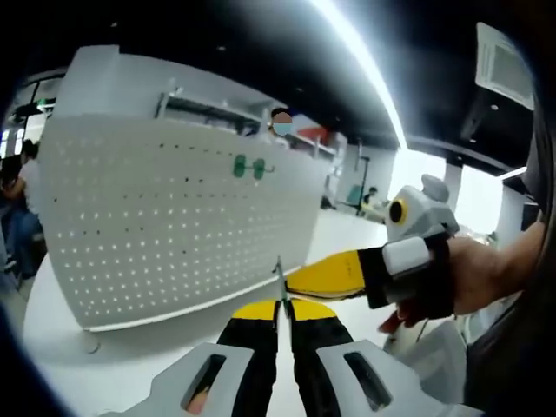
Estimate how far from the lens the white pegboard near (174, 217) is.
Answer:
Looks like 27.1 cm.
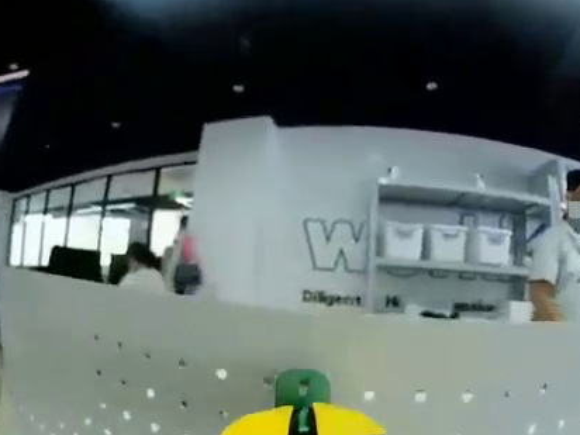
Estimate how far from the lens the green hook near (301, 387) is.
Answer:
Looks like 11.3 cm.
